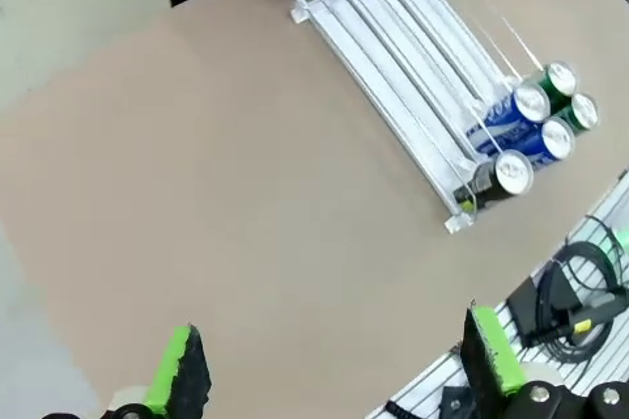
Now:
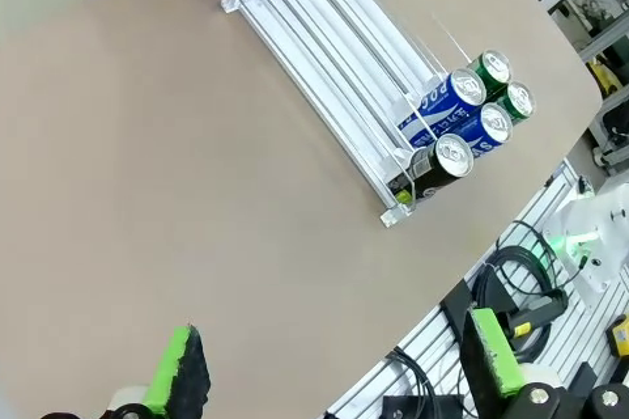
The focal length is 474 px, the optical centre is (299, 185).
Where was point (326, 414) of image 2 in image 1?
[388, 402]
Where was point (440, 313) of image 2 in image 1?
[504, 309]
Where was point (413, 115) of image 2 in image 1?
[479, 126]
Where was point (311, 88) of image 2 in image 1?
[380, 97]
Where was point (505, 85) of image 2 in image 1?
[569, 97]
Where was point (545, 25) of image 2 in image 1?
[622, 15]
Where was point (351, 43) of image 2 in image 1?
[420, 48]
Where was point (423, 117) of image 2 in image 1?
[488, 128]
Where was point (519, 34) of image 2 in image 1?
[594, 26]
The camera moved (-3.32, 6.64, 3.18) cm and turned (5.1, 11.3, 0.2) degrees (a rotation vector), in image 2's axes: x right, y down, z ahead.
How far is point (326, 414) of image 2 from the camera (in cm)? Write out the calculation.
In image 1: (388, 402)
Lens distortion: too large to triangulate
Depth ≈ 63.4 cm
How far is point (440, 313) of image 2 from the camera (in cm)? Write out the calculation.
In image 1: (504, 309)
Lens distortion: too large to triangulate
Depth ≈ 75.7 cm
